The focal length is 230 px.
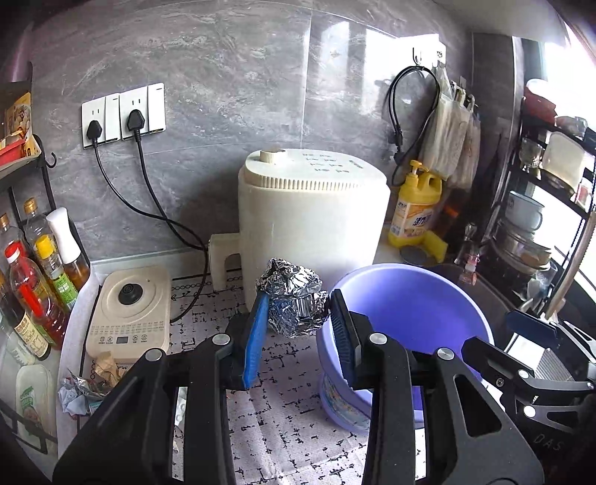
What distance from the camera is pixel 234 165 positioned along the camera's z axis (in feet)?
1.33

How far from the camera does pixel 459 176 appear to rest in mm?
526

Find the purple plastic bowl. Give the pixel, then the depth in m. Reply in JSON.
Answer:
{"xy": [409, 294], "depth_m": 0.270}

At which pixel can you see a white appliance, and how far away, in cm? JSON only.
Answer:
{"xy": [313, 227], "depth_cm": 25.4}

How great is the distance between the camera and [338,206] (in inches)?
9.60

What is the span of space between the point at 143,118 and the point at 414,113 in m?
0.60

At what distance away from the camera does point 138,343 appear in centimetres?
26.9

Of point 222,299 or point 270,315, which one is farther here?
point 222,299

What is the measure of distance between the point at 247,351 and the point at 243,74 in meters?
0.42

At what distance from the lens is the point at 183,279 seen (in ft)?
1.45

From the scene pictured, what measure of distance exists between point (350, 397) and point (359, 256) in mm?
189

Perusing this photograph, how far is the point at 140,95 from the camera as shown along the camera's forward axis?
0.859 feet

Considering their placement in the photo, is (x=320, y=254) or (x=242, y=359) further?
(x=320, y=254)

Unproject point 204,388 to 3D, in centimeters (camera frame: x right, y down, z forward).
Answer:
(-2.8, 4.5, 5.4)

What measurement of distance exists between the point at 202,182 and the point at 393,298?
379mm

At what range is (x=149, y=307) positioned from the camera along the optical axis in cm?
33.3

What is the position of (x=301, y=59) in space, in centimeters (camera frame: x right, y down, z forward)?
(0.7, -33.8, 33.4)

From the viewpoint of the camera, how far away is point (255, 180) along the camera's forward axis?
0.799ft
